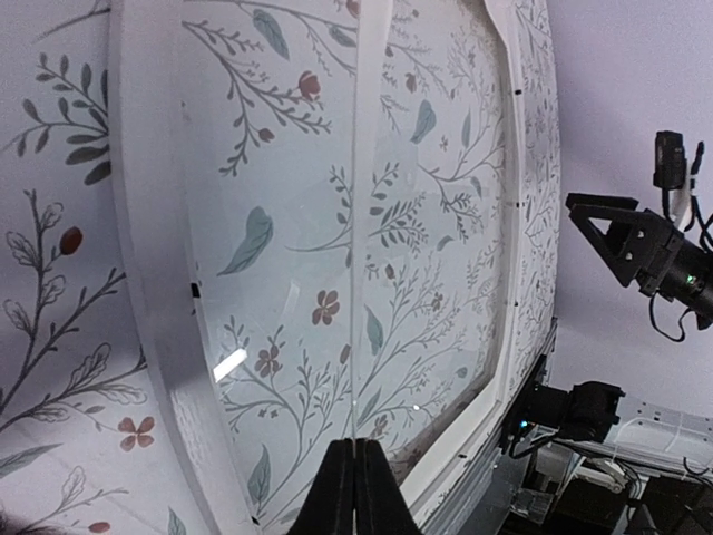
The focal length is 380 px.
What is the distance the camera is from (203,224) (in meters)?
0.12

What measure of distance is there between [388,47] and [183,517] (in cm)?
23.4

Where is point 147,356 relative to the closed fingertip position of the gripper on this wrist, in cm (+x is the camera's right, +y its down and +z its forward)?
(-6.4, -2.3, 1.0)

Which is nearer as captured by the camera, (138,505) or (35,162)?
(35,162)

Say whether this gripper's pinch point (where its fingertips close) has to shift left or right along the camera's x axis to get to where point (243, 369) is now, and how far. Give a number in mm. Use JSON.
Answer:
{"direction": "left", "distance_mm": 41}

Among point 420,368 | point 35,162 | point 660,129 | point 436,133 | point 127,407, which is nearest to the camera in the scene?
point 35,162

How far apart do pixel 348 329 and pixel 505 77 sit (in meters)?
0.27

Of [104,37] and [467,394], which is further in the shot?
[467,394]

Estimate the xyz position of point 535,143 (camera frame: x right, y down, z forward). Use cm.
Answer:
(21.7, -14.2, 40.2)

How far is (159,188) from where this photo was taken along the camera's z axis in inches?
3.95

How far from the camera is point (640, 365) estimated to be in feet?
1.89

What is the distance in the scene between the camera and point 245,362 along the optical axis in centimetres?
13.5

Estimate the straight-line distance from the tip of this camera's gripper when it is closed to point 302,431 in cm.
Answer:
7.7

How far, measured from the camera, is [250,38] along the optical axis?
4.52 inches

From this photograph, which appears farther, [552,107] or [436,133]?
[552,107]

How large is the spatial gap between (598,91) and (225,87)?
62.4 cm

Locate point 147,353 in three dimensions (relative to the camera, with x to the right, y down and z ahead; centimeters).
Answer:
(-6.3, 2.8, 10.4)

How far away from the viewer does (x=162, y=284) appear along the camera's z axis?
104mm

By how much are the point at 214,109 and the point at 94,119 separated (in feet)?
0.13

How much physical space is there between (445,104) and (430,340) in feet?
0.51

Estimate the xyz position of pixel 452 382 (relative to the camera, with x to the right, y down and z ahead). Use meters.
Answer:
(0.080, 0.097, 0.288)

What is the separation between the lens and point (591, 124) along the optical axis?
0.51m

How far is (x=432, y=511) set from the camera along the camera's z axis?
316 mm

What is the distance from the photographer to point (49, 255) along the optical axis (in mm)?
79

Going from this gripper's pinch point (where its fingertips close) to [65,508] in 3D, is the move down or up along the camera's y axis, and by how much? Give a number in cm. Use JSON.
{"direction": "down", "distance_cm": 2.7}

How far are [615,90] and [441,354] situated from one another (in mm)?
542

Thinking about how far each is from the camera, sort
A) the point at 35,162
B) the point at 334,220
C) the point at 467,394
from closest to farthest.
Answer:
the point at 35,162, the point at 334,220, the point at 467,394
